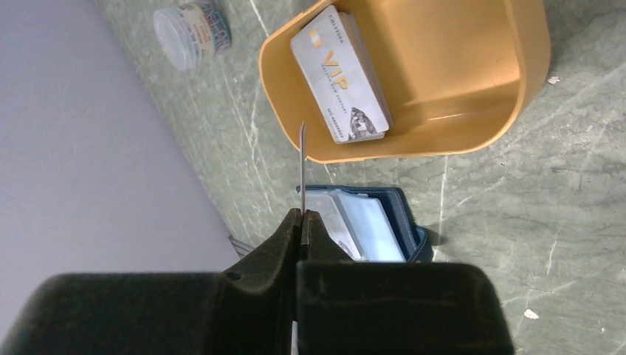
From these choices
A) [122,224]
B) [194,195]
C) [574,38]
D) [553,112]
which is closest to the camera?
[574,38]

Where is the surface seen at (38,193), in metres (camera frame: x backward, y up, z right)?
(-0.592, -0.032, -0.525)

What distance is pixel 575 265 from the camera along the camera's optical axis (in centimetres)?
19.7

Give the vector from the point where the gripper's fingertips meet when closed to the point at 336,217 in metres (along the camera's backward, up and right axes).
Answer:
(-0.206, -0.027, 0.026)

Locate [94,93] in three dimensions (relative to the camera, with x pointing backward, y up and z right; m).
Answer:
(-0.646, 0.168, -0.456)

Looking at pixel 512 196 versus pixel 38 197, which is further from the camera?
pixel 38 197

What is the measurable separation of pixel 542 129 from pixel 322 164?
0.208 metres

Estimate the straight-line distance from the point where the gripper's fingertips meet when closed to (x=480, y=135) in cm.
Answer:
9.6

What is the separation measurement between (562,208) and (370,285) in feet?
0.673

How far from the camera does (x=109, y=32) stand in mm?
659

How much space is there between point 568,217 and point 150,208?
740mm

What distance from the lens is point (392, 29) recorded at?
197 mm

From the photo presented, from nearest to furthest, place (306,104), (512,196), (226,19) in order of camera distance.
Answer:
(512,196) → (306,104) → (226,19)

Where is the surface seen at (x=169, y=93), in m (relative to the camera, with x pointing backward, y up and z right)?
(-0.581, 0.150, -0.272)

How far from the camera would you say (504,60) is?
0.162 meters

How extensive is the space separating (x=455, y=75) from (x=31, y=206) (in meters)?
0.740

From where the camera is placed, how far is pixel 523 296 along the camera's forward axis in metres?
0.240

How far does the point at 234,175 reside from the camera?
560mm

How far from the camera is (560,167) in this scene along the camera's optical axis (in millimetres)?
174

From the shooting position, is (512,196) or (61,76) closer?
(512,196)

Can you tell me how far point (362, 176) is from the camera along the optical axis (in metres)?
0.303

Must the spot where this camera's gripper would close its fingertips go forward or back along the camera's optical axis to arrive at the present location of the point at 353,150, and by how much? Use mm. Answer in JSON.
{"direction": "forward", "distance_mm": 92}

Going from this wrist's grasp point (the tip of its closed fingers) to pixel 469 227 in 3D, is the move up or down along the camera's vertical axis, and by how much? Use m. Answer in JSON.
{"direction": "down", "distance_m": 0.020}

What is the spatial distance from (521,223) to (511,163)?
0.147 ft

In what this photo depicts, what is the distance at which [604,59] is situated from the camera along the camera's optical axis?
13.9cm

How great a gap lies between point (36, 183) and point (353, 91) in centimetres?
66.9

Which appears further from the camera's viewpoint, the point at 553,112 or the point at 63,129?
the point at 63,129
